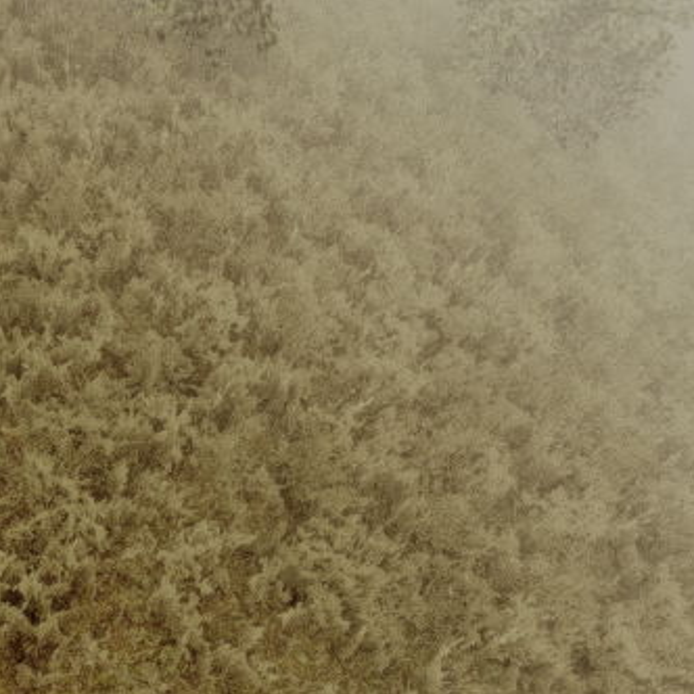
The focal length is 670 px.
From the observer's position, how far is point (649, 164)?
1095cm

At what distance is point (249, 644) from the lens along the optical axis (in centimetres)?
389

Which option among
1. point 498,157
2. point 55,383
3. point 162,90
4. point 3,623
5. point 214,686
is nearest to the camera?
point 3,623

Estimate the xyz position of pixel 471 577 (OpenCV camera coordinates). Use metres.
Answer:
(0.80, 1.55, 4.51)

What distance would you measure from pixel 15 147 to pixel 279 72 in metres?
3.39

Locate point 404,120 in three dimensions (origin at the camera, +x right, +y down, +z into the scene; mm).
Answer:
(667, -2847, 8792)

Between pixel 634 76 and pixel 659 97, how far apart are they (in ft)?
12.2

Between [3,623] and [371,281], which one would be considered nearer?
[3,623]

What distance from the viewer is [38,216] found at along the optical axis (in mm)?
4972

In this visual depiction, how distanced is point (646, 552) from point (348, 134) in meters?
5.32

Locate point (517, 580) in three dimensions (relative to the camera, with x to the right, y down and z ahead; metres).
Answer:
(1.31, 1.85, 5.38)

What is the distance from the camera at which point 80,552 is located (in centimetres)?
366

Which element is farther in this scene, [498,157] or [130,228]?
[498,157]

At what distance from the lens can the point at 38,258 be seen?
15.7ft

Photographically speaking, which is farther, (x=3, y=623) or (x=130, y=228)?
(x=130, y=228)

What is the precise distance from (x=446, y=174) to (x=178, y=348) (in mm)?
4336

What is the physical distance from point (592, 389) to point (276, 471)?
11.7 ft

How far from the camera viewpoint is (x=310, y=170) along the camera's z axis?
739 cm

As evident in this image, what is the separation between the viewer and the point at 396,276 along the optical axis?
6866 mm

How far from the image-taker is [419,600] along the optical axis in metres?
4.64

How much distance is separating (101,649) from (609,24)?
950cm

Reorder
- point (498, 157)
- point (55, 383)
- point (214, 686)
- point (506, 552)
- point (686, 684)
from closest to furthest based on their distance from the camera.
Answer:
point (214, 686), point (55, 383), point (506, 552), point (686, 684), point (498, 157)

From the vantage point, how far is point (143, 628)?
3.82m
